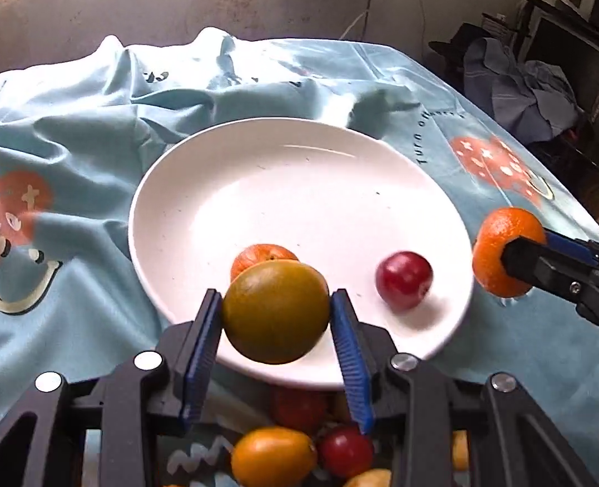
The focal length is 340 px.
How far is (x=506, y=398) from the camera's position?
64 mm

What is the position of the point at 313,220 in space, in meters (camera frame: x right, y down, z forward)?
(0.011, -0.019, 0.276)

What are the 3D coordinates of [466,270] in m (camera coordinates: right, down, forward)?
(0.124, 0.022, 0.232)

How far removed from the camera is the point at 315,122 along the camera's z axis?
323 mm

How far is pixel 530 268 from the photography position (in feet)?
0.415

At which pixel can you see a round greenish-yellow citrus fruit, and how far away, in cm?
(276, 311), 11.2 cm

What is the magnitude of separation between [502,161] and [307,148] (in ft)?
0.878

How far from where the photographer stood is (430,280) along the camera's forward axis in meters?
0.219

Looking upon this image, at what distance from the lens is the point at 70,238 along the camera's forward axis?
20.8 centimetres

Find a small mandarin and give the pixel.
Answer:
(264, 255)

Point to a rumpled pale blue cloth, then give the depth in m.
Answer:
(25,124), 0.232 m

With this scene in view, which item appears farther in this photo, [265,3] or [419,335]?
[265,3]

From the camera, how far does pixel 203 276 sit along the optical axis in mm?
221

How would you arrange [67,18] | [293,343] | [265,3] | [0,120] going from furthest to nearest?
[265,3]
[67,18]
[0,120]
[293,343]

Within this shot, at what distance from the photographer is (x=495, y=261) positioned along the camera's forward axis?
0.462 feet

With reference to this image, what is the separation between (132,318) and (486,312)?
0.257 m

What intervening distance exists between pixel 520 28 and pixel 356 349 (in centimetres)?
166.9

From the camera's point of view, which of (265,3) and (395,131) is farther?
(265,3)

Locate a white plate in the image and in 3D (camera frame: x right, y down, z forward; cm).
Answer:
(303, 185), at (0.4, -5.1, 30.0)

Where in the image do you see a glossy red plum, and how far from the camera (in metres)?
[404, 280], 0.212 metres

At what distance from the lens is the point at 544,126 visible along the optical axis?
77.3 cm

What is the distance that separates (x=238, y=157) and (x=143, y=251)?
0.136 m
